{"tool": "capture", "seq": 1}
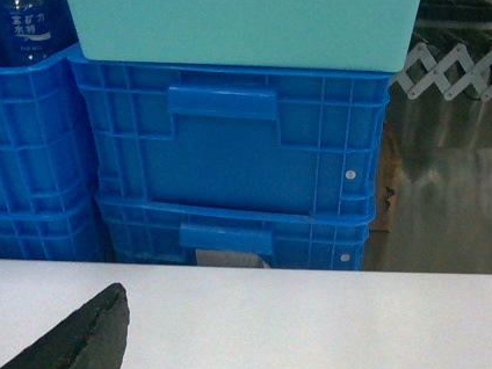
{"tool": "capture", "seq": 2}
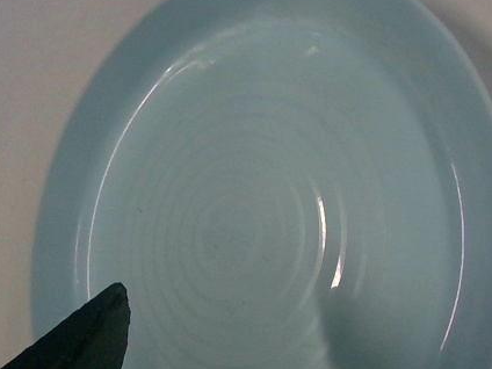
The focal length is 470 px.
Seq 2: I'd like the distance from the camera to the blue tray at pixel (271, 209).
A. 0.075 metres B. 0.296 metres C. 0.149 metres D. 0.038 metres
C
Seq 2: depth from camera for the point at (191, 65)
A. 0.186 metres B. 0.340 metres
A
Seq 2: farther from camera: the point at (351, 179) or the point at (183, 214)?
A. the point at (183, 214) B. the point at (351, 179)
A
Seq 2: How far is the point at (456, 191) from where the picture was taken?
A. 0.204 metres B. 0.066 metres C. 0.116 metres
C
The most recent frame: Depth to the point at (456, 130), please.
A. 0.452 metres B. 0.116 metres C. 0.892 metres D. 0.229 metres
B
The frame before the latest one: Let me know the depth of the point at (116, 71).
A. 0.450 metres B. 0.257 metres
A
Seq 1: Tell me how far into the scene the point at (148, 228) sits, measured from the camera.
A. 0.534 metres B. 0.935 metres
A
